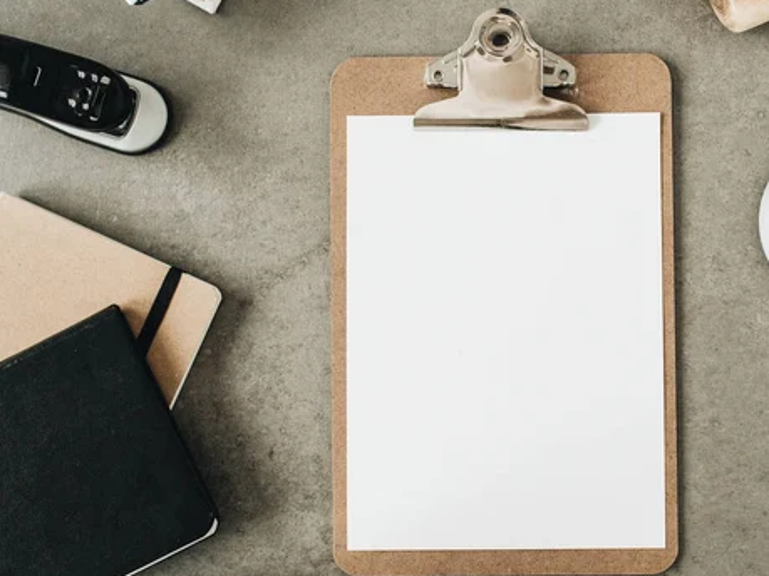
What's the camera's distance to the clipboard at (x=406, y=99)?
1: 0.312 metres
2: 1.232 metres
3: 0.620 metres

3

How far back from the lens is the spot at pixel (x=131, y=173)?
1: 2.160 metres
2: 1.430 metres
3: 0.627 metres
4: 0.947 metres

3

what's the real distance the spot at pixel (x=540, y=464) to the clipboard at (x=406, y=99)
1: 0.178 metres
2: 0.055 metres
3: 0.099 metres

1

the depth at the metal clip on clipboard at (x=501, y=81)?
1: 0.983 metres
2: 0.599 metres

2

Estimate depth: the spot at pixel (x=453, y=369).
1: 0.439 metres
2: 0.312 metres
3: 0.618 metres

3

